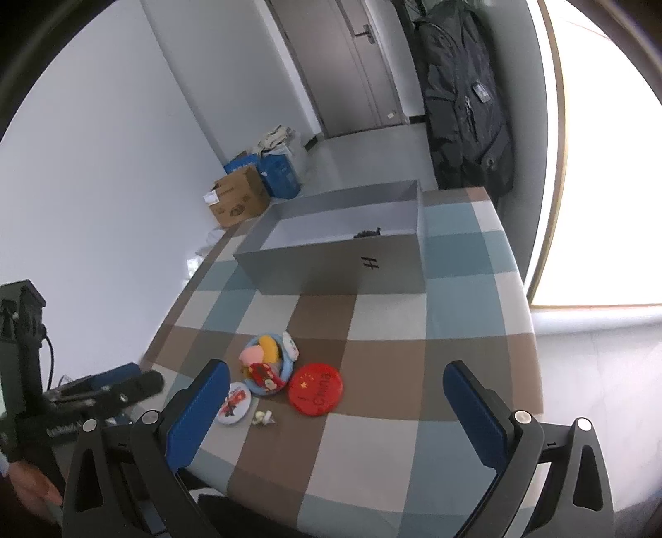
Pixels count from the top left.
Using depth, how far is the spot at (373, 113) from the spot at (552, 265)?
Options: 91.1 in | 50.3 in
91.1 in
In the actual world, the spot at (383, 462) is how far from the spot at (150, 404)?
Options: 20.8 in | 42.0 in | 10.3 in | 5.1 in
10.3 in
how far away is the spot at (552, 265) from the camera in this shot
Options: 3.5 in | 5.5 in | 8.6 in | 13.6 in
13.6 in
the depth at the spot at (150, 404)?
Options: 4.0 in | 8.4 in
8.4 in
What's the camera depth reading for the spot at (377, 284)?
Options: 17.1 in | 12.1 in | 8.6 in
8.6 in
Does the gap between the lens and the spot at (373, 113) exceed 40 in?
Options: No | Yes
Yes
